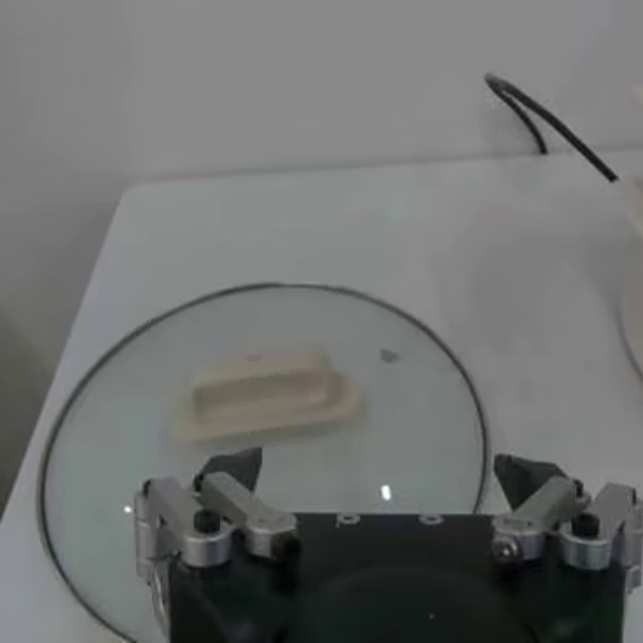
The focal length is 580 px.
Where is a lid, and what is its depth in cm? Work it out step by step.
Location: (257, 411)
Opposite edges: (41, 524), (452, 357)
Size in the image = sqrt((452 - 41)^2 + (524 - 357)^2) = 444 px
Physical size: about 27.7 cm
Depth = focal length * physical size / size in the image = 580 * 27.7 / 444 = 36.2 cm
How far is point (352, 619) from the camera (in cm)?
12.3
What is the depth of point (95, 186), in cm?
59.7
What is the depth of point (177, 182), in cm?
59.6
